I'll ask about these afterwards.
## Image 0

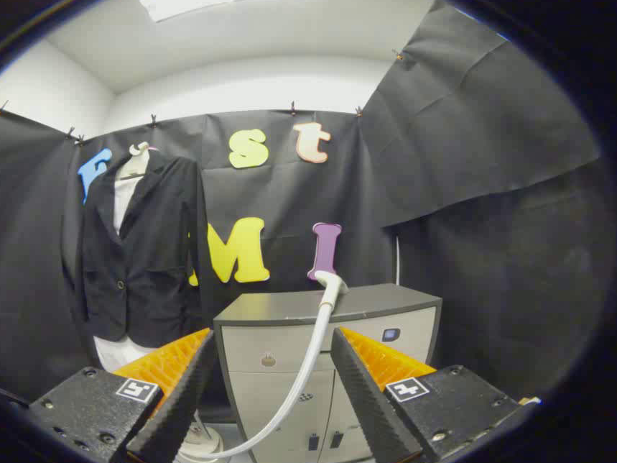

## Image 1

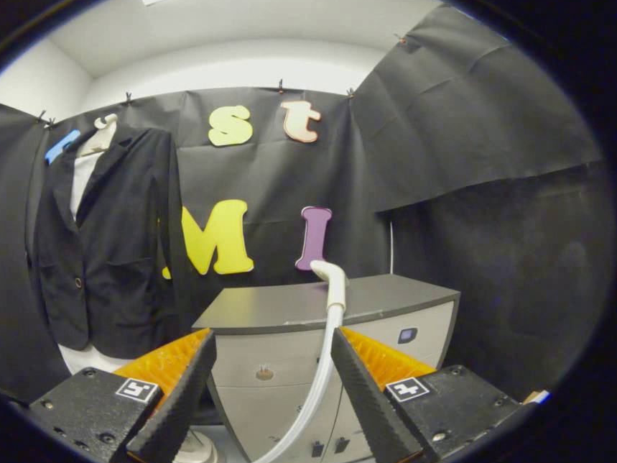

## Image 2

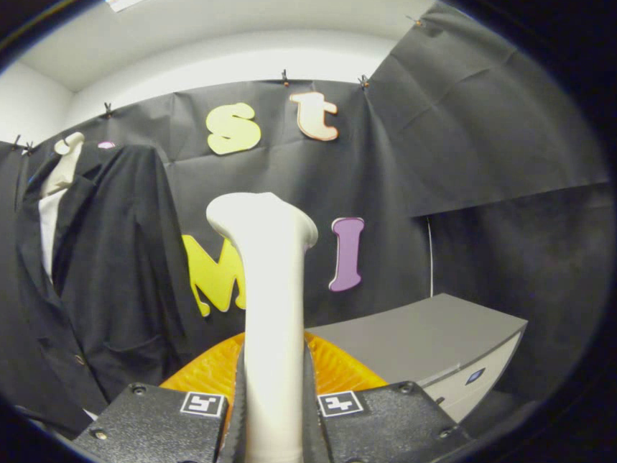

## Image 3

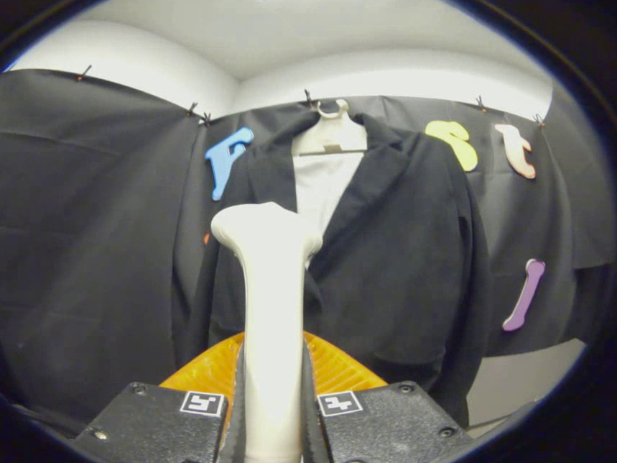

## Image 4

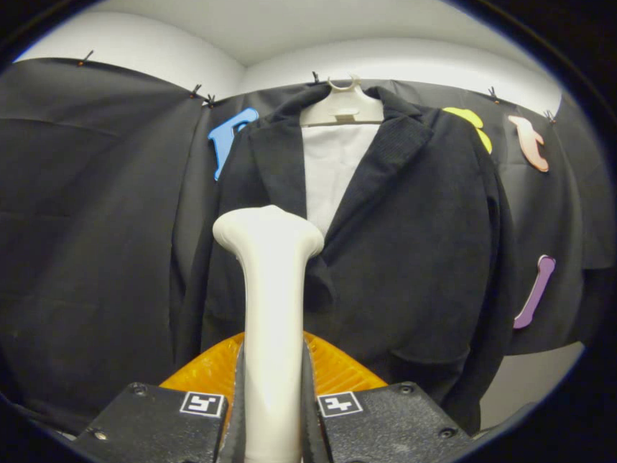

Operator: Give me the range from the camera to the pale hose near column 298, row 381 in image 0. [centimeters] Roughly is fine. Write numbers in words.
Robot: Thirty-four centimetres
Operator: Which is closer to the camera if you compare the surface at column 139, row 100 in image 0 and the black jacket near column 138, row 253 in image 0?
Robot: The black jacket near column 138, row 253 in image 0
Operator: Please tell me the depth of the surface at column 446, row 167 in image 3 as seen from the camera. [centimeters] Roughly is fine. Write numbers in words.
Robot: Thirty centimetres
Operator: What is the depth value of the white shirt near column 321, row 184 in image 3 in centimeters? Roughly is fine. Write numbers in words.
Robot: Thirty-three centimetres
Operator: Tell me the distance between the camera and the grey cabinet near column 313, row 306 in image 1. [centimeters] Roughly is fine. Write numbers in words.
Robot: Forty-four centimetres
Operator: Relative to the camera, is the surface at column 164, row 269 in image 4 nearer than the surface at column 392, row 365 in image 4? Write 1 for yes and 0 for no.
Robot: 0
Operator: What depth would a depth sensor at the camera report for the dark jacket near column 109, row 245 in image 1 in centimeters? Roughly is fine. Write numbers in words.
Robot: Thirty-four centimetres
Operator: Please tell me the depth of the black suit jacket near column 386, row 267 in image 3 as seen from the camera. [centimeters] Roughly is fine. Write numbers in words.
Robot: Twenty-seven centimetres
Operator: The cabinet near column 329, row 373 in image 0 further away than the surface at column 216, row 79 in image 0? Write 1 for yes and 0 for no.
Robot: 0
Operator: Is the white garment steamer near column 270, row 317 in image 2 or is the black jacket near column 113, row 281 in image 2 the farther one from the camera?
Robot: The black jacket
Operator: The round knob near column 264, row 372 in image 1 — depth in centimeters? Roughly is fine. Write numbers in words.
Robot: Thirty-four centimetres
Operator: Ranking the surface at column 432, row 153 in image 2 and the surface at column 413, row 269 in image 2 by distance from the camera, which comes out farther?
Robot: The surface at column 413, row 269 in image 2
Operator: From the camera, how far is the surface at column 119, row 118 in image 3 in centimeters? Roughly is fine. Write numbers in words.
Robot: Sixty centimetres
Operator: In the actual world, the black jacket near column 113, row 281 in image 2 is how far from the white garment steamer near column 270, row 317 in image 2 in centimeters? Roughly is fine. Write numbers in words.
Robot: Twenty-eight centimetres
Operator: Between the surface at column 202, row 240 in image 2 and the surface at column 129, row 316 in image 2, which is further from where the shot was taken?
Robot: The surface at column 202, row 240 in image 2
